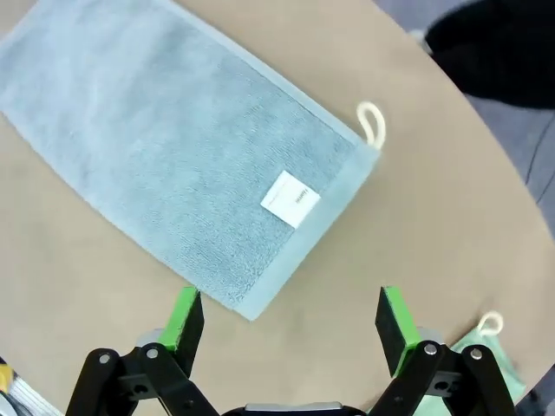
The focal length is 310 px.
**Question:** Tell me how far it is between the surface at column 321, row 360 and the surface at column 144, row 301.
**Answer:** 17.0 cm

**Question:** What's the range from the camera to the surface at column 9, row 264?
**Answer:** 24.7 cm

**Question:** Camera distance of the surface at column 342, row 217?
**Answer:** 24.2 cm

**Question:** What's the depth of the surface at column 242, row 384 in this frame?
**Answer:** 27.6 cm

